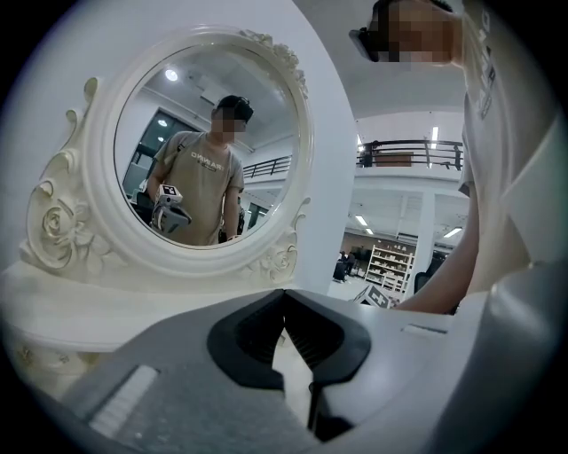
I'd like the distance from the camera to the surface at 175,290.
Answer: Approximately 207 mm.
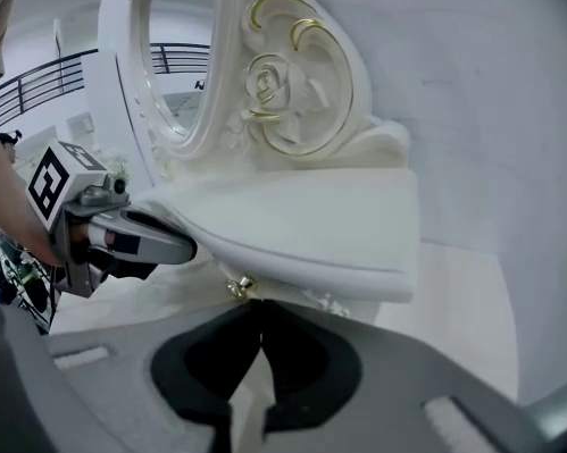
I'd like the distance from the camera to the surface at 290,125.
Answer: Approximately 170 mm.
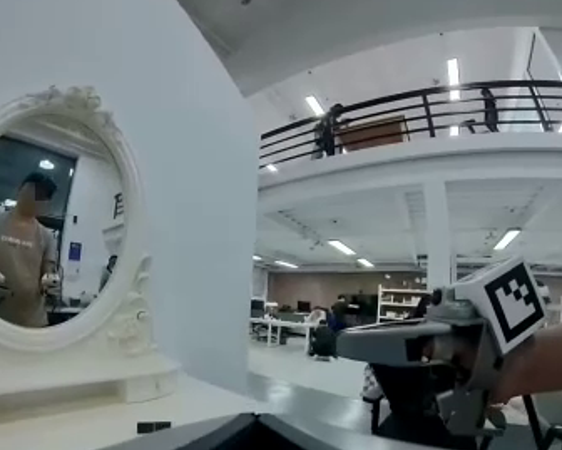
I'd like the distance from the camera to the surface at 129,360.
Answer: Approximately 589 mm.
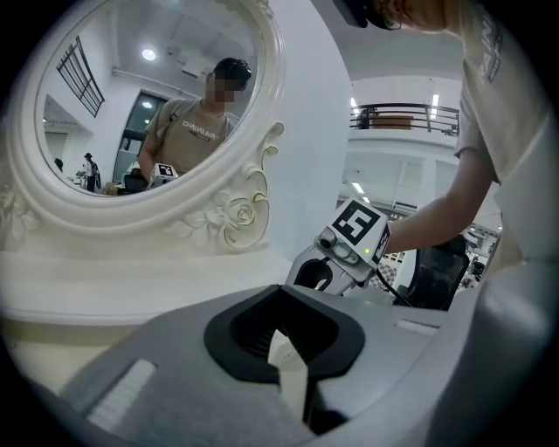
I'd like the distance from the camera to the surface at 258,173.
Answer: Approximately 278 mm.
